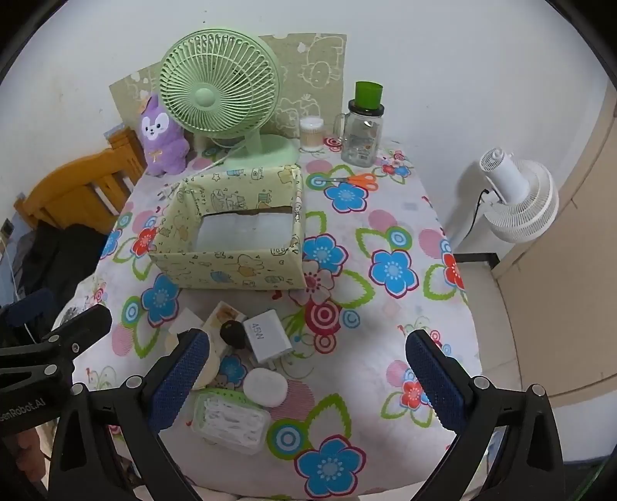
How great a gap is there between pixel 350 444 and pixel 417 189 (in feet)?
1.563

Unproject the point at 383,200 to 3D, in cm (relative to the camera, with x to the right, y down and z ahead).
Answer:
(14.8, -12.2, 42.9)

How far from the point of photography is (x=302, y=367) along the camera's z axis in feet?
0.925

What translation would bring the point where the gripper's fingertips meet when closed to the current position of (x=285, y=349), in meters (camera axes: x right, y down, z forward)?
(-0.027, 0.066, 0.140)

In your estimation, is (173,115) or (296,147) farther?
(296,147)

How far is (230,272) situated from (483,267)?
1.494m

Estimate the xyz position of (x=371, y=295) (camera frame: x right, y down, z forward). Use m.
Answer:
(0.094, 0.045, 0.330)

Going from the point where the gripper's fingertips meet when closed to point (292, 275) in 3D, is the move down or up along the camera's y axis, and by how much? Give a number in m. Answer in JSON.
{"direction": "up", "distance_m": 0.022}

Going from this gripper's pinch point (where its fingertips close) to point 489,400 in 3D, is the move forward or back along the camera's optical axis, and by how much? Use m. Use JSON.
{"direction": "back", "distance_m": 0.081}

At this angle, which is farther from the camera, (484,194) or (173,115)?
(484,194)

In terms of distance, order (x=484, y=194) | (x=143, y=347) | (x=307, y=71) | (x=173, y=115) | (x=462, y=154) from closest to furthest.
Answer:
(x=143, y=347) → (x=173, y=115) → (x=307, y=71) → (x=484, y=194) → (x=462, y=154)

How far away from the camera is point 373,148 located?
437 mm

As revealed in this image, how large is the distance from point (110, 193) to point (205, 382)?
29.78 inches

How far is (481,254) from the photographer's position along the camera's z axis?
114.3 cm

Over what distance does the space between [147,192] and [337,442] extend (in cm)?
63.7

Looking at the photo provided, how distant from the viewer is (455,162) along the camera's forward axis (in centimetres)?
60.9

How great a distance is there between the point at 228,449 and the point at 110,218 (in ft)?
3.040

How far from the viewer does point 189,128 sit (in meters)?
0.345

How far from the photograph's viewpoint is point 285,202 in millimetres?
382

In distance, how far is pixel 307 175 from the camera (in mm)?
470

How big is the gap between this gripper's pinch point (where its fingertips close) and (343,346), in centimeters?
18.6

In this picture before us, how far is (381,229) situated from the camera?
0.392 meters

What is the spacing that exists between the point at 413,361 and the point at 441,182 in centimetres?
79.3

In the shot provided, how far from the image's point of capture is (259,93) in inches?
10.98

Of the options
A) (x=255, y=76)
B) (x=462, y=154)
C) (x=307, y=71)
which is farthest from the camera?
(x=462, y=154)

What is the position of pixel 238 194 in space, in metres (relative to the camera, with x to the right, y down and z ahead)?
(-0.111, -0.113, 0.361)
